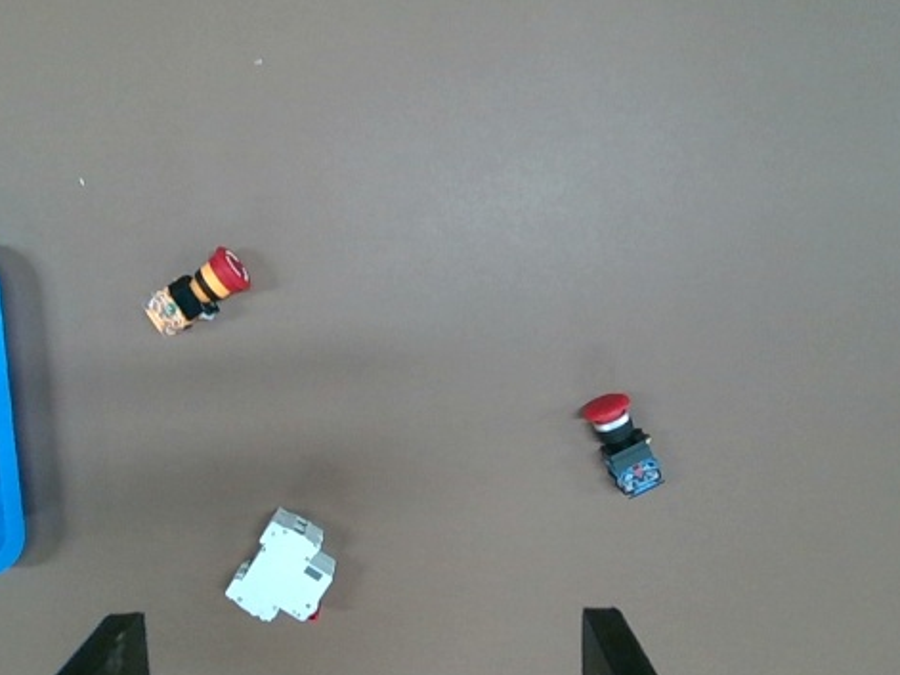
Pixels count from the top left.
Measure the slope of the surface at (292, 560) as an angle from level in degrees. 6
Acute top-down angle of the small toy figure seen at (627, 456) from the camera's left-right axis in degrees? 65
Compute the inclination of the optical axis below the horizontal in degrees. 83
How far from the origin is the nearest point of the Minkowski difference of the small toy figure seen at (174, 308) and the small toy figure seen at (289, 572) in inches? 6.3
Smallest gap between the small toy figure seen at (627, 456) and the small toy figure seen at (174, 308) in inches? 10.9
